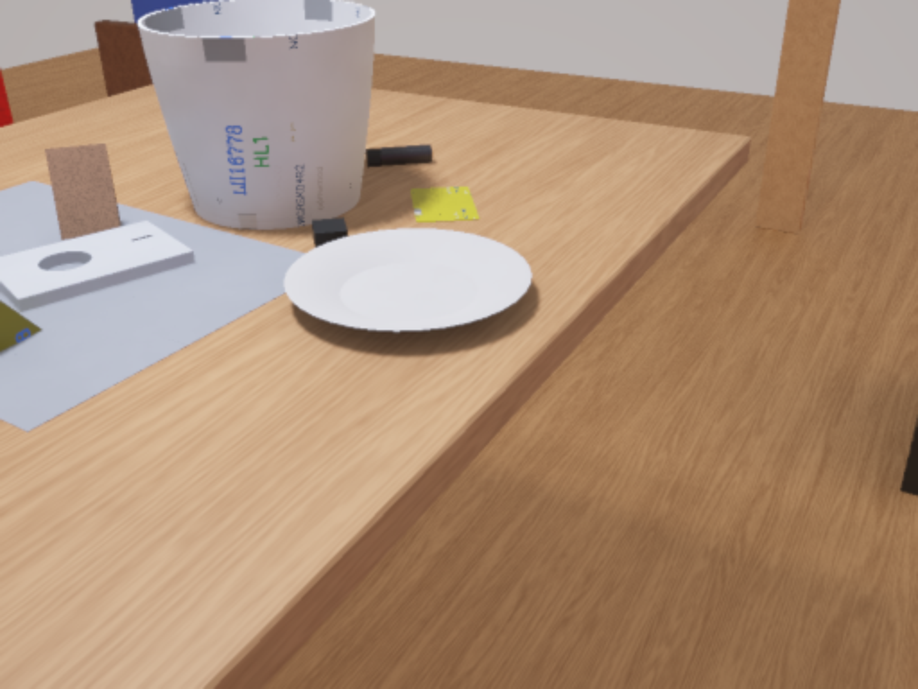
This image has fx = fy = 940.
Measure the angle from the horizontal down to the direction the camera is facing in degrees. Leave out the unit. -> 28
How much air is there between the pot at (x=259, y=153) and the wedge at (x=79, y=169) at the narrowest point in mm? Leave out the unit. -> 51
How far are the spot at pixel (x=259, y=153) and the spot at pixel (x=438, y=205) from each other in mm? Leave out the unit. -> 168
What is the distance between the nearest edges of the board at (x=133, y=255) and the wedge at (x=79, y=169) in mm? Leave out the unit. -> 12
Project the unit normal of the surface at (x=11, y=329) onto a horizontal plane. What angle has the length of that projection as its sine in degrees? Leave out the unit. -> 90
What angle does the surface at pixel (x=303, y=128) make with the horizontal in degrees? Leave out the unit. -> 82
